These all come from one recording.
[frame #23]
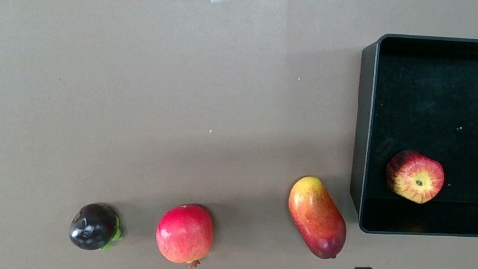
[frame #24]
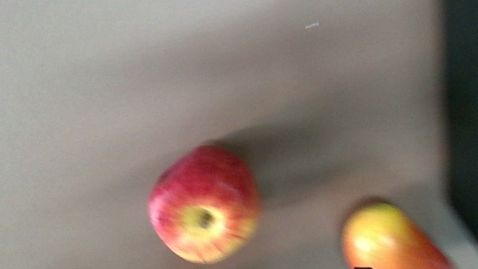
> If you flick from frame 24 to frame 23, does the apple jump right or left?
right
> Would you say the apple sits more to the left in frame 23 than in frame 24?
no
